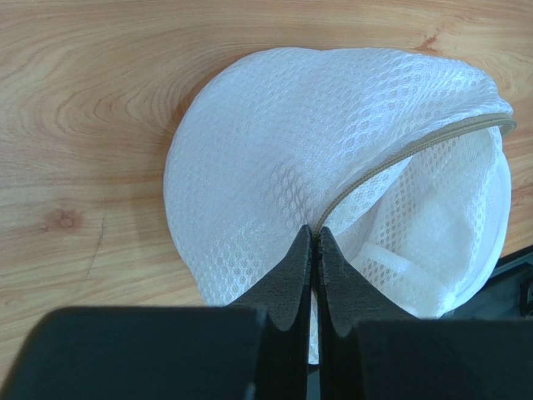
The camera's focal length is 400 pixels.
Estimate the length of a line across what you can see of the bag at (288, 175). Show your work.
Actual size ≈ 17.0 cm
Opposite edges: (165, 168), (510, 189)
Size in pixels = √((510 − 165)² + (189 − 168)²) = 346 px
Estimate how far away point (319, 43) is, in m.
0.245
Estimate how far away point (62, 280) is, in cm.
19.1
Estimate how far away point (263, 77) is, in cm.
18.7
